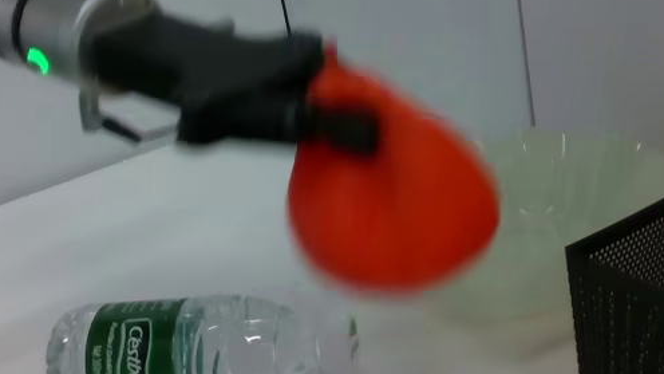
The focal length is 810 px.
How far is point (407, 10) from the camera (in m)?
0.809
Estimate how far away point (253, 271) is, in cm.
62.8
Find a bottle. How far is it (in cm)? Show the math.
Pixel: (201, 353)
Endpoints: (47, 354), (356, 351)
Apparent span = √((356 - 47)² + (354 - 351)²) = 309 px
Physical span ≈ 17.9 cm
Distance from the camera = focal length × physical span / apparent span = 810 × 17.9 / 309 = 46.9 cm
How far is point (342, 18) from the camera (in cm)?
91.7
